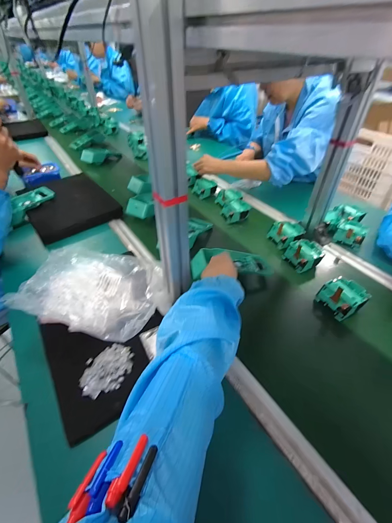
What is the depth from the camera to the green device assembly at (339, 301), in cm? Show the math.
Edge pixels: (325, 283), (357, 311)
Actual span across the line of sight ≈ 9.2 cm
Span in pixels = √((357 - 325)² + (311 - 283)²) = 43 px
Focal length ≈ 250 px
Distance = focal length × actual span / span in pixels = 250 × 9.2 / 43 = 53.5 cm
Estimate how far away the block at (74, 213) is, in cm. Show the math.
Edge pixels: (28, 221), (106, 192)
Actual span across the line of sight ≈ 27.4 cm
Span in pixels = √((106 - 28)² + (221 - 192)²) = 83 px
Distance = focal length × actual span / span in pixels = 250 × 27.4 / 83 = 82.5 cm
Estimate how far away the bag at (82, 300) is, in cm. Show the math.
Edge pixels: (4, 295), (139, 332)
Actual span across the line of sight ≈ 29.6 cm
Span in pixels = √((139 - 4)² + (332 - 295)²) = 140 px
Distance = focal length × actual span / span in pixels = 250 × 29.6 / 140 = 52.9 cm
